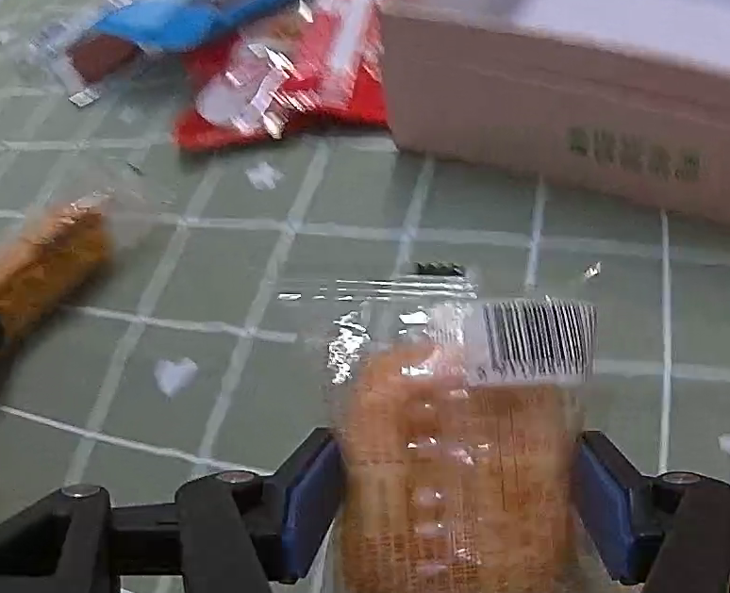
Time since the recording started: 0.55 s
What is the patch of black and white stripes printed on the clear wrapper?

A barcode

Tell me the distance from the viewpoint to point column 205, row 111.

Estimated at 31.2 centimetres.

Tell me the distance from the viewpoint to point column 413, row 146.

Its depth is about 28.0 centimetres.

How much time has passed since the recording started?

0.55 s have passed since the recording started.

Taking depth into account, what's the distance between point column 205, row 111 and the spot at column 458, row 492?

It comes to 24.5 centimetres.

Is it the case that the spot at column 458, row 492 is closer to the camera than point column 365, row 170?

yes

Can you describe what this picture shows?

A gripper with dark jaws is at a clear-wrapped, golden-brown food item on a green checked surface, with other packages and a box nearby.

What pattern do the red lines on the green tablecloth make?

The lines are white, and they form a grid

